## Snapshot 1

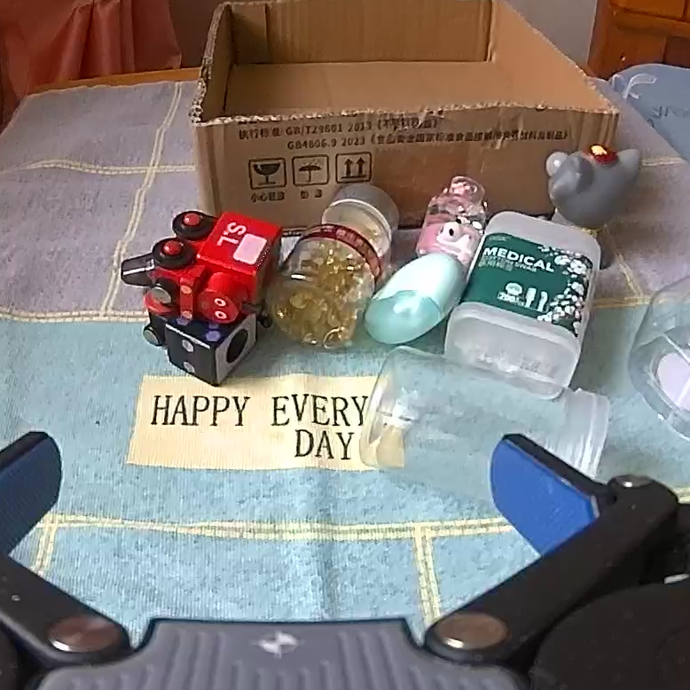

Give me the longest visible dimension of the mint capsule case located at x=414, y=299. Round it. Roughly 2 inches
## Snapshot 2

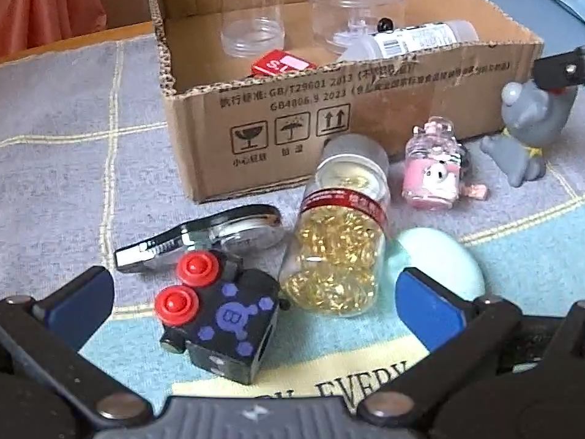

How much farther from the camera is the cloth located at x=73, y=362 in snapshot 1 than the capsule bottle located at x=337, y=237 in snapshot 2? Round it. 5 inches
